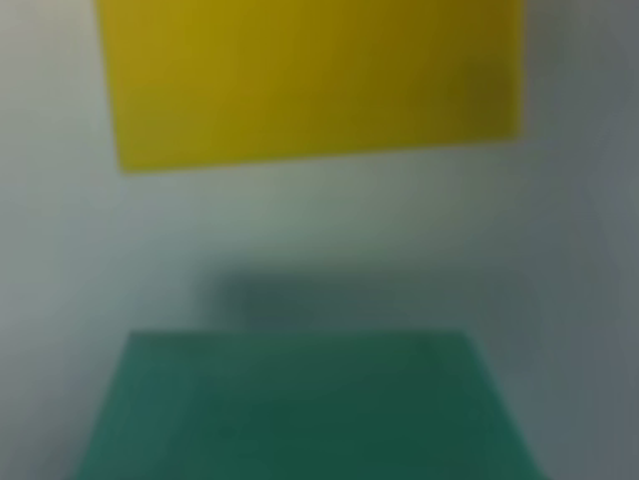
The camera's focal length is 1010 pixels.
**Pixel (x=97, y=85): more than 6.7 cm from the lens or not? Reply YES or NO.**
YES

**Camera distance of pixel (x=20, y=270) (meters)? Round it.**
Somewhere near 0.16 m.

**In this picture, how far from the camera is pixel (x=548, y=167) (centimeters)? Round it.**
It's roughly 16 cm from the lens.

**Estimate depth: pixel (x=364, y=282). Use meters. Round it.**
That's 0.16 m.

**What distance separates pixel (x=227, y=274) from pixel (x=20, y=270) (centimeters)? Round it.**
Around 3 cm, point to point.

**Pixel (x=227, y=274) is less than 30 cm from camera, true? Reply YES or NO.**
YES

